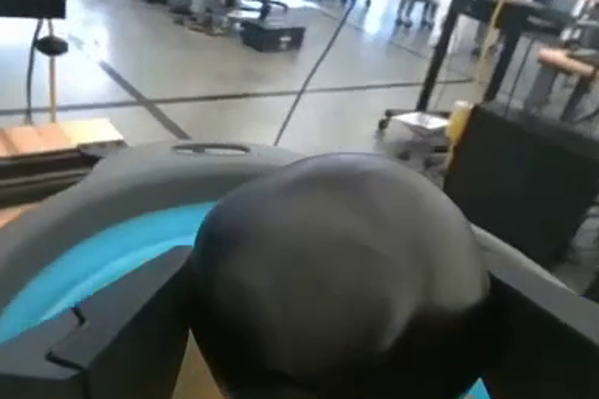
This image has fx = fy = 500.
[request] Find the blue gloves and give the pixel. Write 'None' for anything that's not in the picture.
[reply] None
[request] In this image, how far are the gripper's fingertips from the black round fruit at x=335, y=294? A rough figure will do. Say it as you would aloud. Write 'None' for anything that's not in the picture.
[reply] three centimetres
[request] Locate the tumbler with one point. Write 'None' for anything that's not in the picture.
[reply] None
